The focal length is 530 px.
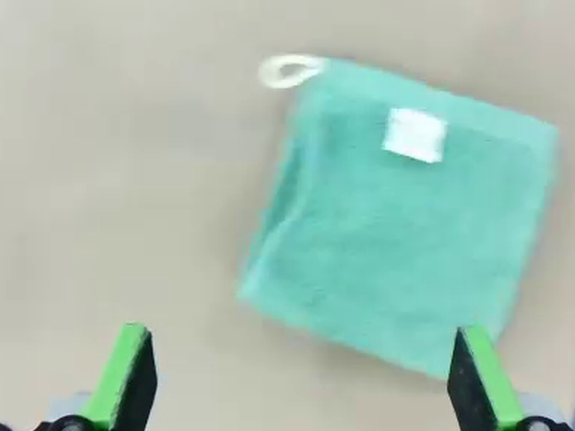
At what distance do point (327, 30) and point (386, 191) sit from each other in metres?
0.121

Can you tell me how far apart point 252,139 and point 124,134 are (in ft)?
0.302

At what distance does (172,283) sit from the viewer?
1.180ft

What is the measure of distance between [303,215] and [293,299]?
49mm

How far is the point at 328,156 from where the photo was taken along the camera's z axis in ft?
1.051

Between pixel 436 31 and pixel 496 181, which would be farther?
pixel 436 31

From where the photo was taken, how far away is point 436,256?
0.317 metres

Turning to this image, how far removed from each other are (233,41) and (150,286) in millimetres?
179

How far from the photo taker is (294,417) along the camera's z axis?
13.96 inches

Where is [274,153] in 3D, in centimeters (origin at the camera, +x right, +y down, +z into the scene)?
(-0.9, -4.1, 35.4)

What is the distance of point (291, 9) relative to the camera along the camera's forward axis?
1.155 ft

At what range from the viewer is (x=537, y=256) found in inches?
13.45

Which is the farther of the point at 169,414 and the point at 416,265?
the point at 169,414

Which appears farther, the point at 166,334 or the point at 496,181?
the point at 166,334

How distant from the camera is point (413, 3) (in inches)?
13.64

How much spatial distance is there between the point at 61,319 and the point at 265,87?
225 mm

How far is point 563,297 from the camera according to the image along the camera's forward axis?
341 mm

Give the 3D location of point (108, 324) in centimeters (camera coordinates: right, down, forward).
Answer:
(-12.9, 7.9, 36.4)

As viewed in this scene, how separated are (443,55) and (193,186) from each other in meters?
0.195

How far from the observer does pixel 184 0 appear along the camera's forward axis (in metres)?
0.357

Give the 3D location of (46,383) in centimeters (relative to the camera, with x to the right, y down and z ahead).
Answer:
(-18.5, 13.1, 36.8)
